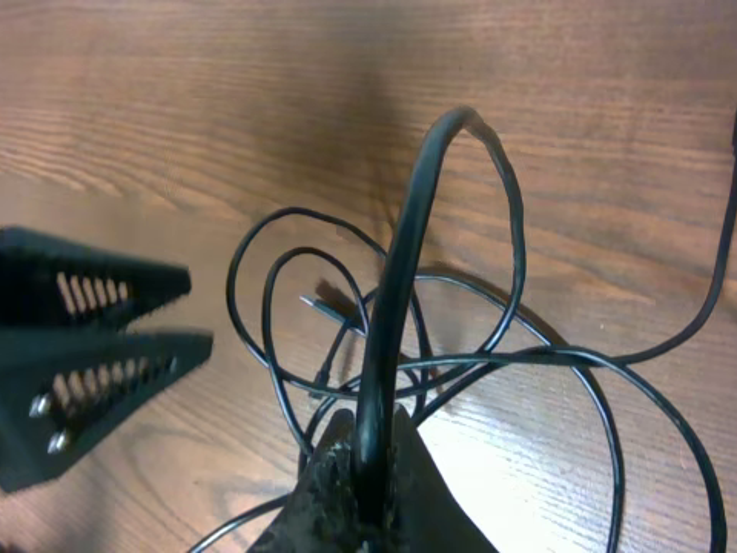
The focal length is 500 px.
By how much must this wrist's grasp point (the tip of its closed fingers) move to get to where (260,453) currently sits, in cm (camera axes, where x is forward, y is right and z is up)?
(28.5, -8.1, -10.2)

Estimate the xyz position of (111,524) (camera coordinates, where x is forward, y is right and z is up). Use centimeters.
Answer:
(44.2, -23.3, -22.4)

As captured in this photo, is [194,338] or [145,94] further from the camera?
[145,94]

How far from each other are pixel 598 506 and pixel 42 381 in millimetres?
282

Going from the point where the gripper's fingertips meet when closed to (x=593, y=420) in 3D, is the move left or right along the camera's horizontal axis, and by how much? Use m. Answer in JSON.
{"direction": "right", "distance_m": 0.131}

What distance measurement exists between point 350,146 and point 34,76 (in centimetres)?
44.2

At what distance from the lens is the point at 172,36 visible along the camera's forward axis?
0.47 m

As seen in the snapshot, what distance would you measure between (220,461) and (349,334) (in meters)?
0.15

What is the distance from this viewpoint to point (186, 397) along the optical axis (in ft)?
1.37

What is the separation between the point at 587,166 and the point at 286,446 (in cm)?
28.2

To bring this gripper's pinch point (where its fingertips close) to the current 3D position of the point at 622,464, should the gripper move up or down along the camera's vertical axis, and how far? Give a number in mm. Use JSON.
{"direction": "down", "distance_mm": 70}

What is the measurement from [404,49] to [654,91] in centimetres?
16.7

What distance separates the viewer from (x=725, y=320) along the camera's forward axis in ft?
0.87

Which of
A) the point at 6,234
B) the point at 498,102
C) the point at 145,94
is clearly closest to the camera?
the point at 6,234

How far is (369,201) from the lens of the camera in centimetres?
36.1

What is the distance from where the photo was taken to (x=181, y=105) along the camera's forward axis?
17.83 inches

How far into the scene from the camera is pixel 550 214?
1.006ft

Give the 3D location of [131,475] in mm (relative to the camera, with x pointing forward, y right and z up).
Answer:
(437, -212, -178)

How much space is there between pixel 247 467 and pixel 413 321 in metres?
0.18

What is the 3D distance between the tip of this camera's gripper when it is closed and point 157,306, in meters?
0.17

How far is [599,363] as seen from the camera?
0.937 feet

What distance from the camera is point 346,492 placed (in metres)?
0.07

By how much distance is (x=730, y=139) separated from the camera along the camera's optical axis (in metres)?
0.27

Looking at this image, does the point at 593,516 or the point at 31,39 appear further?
the point at 31,39

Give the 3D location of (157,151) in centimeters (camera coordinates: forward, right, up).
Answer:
(46.0, -19.8, 11.7)

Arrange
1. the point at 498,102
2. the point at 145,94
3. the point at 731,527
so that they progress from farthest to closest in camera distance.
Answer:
the point at 145,94
the point at 498,102
the point at 731,527

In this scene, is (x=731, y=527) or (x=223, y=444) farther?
(x=223, y=444)
